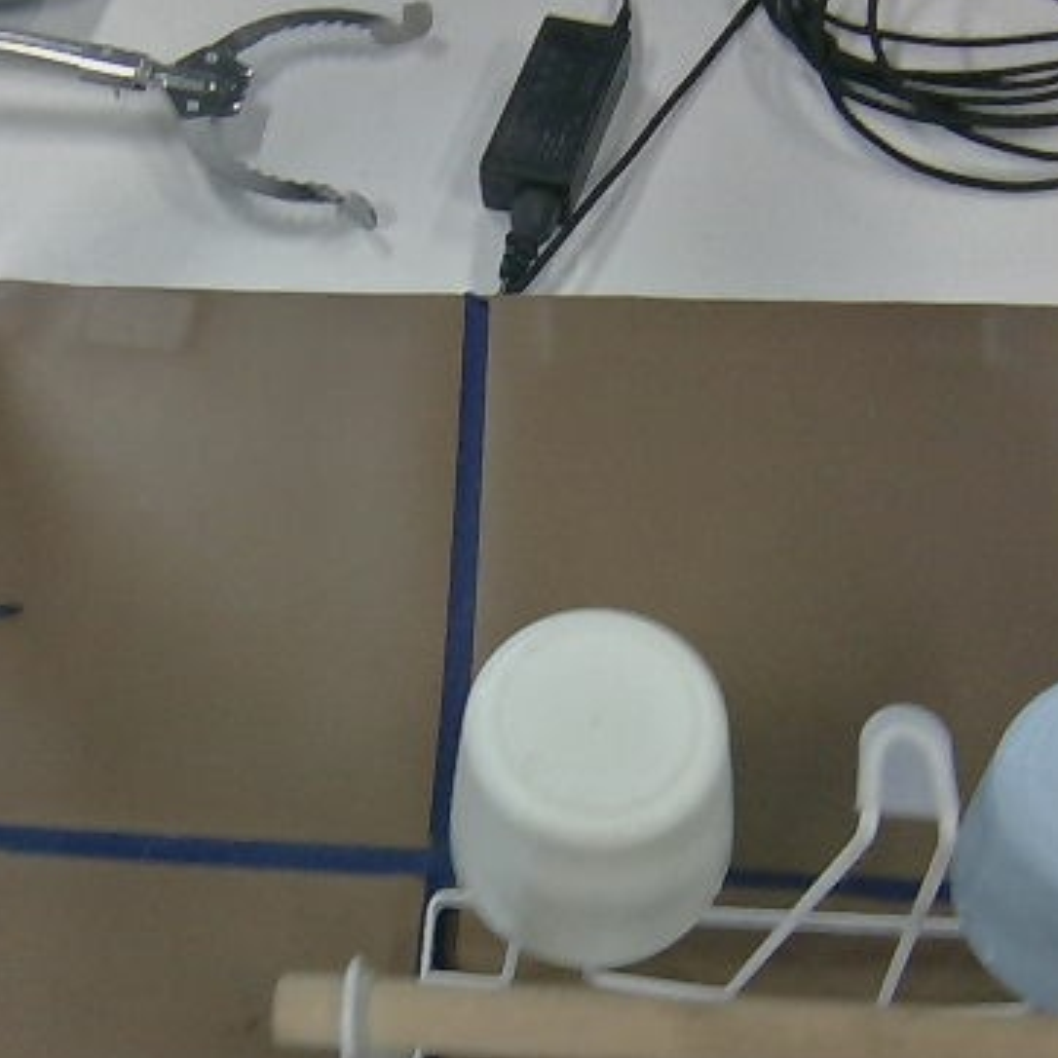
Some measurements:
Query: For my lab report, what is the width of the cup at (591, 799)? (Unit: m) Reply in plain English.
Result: The cup at (591, 799) is approximately 0.060 m in width.
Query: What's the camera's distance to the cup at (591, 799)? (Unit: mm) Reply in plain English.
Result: The camera sees the cup at (591, 799) at a depth of 288 mm.
